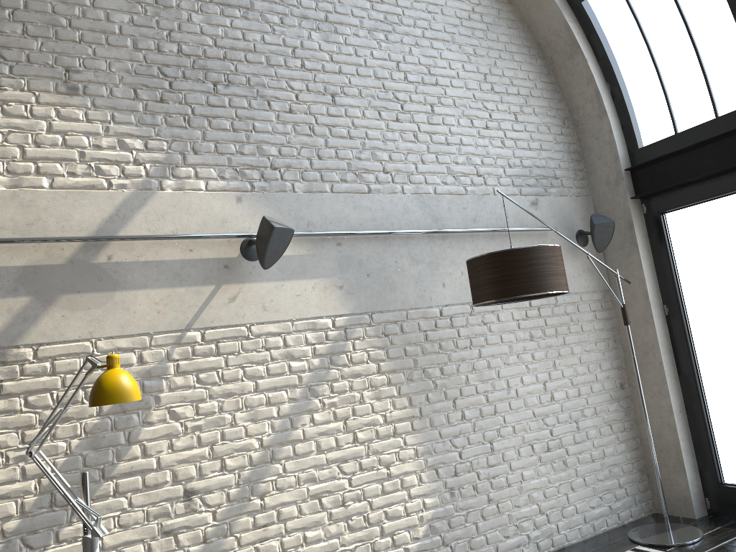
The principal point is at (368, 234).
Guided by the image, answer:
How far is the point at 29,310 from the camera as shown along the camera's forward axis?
10.2 ft

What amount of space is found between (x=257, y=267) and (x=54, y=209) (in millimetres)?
1115

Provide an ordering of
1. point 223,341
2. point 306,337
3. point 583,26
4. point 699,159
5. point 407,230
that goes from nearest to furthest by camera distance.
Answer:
point 223,341 → point 306,337 → point 407,230 → point 699,159 → point 583,26

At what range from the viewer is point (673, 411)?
4.72 metres

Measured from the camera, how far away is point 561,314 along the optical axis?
4853 mm

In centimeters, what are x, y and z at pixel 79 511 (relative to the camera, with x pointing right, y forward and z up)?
(-116, 256, -111)

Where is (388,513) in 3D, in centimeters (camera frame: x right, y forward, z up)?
(12, 379, -166)

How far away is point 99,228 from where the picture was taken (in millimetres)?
3354

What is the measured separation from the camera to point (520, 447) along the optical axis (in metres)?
4.38

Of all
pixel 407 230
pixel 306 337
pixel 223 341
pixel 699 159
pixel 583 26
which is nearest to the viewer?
pixel 223 341

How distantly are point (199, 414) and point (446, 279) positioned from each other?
1871 millimetres

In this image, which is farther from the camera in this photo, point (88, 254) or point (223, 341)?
point (223, 341)

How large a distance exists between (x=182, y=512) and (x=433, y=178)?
2.64m

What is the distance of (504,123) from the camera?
5011mm

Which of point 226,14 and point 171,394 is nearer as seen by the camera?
point 171,394

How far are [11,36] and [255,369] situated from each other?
2.21 metres

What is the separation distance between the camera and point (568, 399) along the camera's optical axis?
4690 mm

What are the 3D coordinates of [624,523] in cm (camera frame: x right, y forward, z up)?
(190, 470, -213)

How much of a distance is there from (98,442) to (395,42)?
325cm

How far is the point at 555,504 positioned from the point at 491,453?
2.08 ft

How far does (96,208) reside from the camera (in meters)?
3.37

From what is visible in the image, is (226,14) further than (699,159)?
No

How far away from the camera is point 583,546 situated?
14.2 feet
